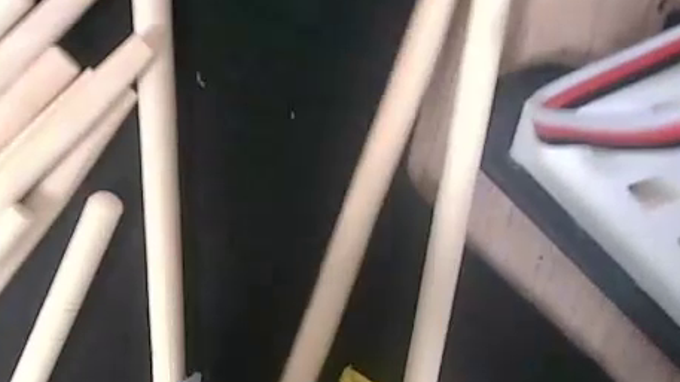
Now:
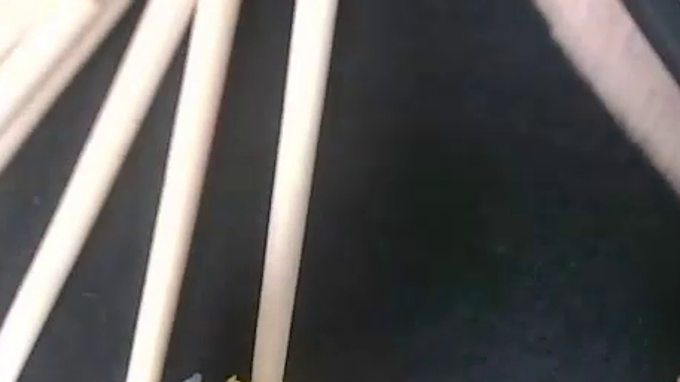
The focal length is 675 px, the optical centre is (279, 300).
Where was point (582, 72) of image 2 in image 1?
[473, 242]
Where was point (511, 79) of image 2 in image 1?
[409, 252]
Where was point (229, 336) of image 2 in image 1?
out of view
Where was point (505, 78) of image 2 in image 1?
[404, 250]
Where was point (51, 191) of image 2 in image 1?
[3, 366]
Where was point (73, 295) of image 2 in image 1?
out of view
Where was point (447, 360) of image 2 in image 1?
out of view
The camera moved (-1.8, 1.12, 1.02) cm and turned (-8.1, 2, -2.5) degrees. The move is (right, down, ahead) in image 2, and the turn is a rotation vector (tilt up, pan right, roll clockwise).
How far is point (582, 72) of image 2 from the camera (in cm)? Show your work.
In image 1: (473, 242)
Lens distortion: small
Without the rotation = (473, 242) rotated by (8.1, -2, 2.5) degrees = (456, 153)
Shift in x = 456 - 582 = -126 px
Pixels from centre = 456 - 279 = 177 px
Depth = (focal length * move right - pixels from centre * move ahead) / shift = (675 * (-1.8) - 177 * 1.02) / (-126) = (-1215 - 180.54) / (-126) = -1395.54 / (-126) = 11.1 cm
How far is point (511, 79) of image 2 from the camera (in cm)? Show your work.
In image 1: (409, 252)
Lens distortion: small
Without the rotation = (409, 252) rotated by (8.1, -2, 2.5) degrees = (391, 160)
Shift in x = 391 - 511 = -120 px
Pixels from centre = 391 - 279 = 112 px
Depth = (focal length * move right - pixels from centre * move ahead) / shift = (675 * (-1.8) - 112 * 1.02) / (-120) = (-1215 - 114.24) / (-120) = -1329.24 / (-120) = 11.1 cm
